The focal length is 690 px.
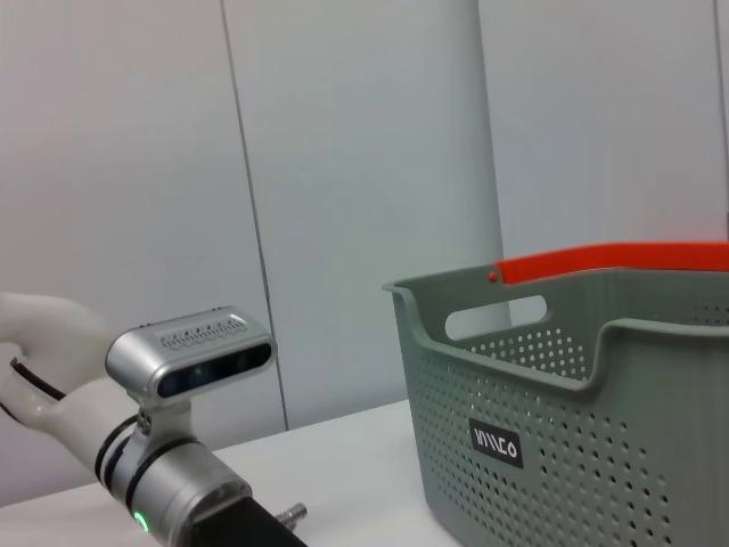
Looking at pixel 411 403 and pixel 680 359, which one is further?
pixel 411 403

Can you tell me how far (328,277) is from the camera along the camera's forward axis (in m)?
0.901

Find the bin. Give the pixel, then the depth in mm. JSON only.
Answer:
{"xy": [570, 399], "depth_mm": 359}

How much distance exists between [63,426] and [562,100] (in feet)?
2.028

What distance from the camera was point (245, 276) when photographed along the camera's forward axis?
2.815 ft

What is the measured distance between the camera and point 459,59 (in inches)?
37.07

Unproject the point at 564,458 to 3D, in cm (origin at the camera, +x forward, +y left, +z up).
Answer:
(37.5, -10.4, -9.8)

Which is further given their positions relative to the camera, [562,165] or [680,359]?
[562,165]

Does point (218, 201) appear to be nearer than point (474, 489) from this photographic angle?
No

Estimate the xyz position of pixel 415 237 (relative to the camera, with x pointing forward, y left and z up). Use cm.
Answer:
(94.4, -6.0, 5.4)

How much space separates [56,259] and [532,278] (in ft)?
1.693

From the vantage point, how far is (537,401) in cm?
38.6

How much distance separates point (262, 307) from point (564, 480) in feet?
1.812

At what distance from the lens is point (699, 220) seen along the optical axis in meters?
0.622

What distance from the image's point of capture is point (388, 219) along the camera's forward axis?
92.7 cm

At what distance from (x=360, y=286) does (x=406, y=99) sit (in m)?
0.256

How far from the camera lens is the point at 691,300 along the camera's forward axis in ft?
1.927

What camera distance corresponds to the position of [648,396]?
311 mm
